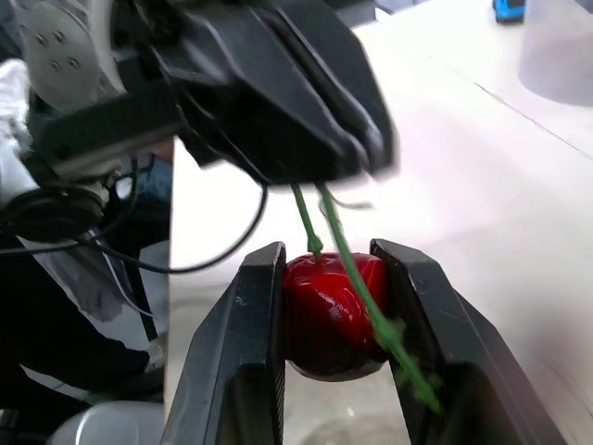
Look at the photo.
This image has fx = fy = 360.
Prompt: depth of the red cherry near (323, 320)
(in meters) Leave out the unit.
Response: 0.075

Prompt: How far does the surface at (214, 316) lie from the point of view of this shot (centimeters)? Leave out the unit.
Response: 6.6

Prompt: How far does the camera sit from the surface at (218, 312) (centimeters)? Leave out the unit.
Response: 6.6

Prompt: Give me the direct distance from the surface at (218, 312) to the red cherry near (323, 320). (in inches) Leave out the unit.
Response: 0.9

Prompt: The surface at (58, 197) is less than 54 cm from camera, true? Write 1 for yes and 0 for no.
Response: 1

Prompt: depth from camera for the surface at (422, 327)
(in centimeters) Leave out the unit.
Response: 6.2

